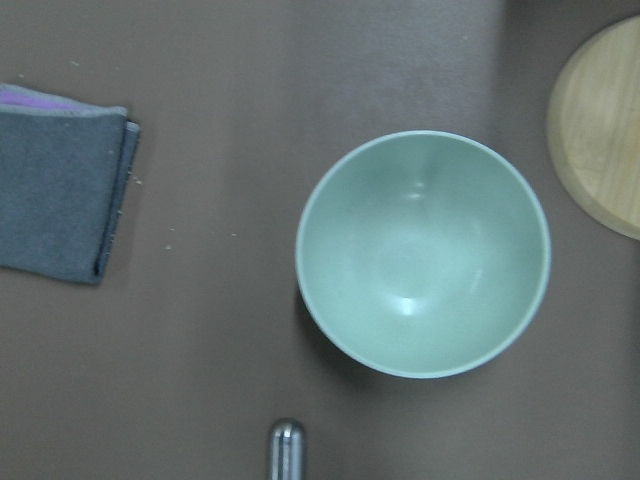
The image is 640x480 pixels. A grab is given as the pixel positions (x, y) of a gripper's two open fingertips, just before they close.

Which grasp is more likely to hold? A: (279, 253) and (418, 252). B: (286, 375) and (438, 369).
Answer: A

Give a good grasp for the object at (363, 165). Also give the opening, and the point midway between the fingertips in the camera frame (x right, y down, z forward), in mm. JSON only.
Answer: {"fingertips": [[276, 262], [422, 246]], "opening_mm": 89, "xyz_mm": [17, 10, 283]}

